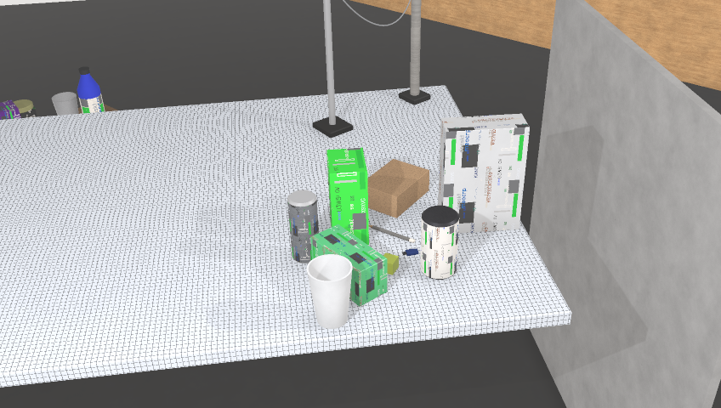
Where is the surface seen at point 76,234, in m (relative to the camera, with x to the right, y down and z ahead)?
(-0.566, 0.060, 1.549)

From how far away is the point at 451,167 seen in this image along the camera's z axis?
1439mm

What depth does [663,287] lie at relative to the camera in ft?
5.23

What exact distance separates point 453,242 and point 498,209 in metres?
0.18

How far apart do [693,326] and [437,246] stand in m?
0.55

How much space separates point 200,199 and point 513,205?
0.65m

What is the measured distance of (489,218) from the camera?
150.7cm

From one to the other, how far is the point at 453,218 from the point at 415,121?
628 mm

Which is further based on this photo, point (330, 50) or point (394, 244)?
point (330, 50)

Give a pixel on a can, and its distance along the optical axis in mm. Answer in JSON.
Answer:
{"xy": [302, 223], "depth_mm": 1396}

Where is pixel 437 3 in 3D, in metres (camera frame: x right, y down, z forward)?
(0.487, -1.266, 4.920)

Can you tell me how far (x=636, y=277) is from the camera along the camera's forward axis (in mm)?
1716

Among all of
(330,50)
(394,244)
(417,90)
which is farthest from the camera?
(417,90)

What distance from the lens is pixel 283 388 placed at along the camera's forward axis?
233.2 cm

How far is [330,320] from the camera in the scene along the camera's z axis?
128.4 centimetres

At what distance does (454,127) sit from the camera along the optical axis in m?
1.41

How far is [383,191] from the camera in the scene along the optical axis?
156.0cm

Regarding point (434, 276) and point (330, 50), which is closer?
point (434, 276)
